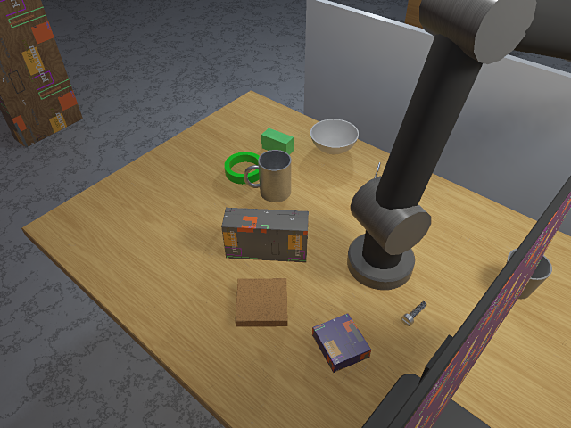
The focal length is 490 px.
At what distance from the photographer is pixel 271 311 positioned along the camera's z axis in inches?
36.34

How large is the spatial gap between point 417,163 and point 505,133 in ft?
2.267

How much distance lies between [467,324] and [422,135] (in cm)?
45.4

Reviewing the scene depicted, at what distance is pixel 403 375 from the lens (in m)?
0.844

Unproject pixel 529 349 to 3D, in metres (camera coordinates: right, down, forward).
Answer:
(0.436, 0.243, 0.891)

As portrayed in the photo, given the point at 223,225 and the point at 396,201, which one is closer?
the point at 396,201

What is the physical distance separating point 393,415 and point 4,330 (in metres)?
1.453

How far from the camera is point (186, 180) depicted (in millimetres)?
1223

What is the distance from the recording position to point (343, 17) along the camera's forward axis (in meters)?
1.496

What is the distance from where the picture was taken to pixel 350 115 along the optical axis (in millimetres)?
1700

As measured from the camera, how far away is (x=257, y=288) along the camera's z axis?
3.153ft

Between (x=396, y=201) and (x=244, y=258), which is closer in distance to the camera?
(x=396, y=201)

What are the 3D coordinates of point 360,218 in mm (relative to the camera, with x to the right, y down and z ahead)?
(141, 7, 918)

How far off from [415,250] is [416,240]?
0.147m

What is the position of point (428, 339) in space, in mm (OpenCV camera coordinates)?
(262, 230, 905)

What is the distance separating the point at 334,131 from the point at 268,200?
0.309 meters

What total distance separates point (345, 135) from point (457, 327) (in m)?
0.603

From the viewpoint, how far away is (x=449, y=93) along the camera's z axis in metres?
0.728

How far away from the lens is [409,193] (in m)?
0.843

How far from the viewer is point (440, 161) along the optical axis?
1.558 metres
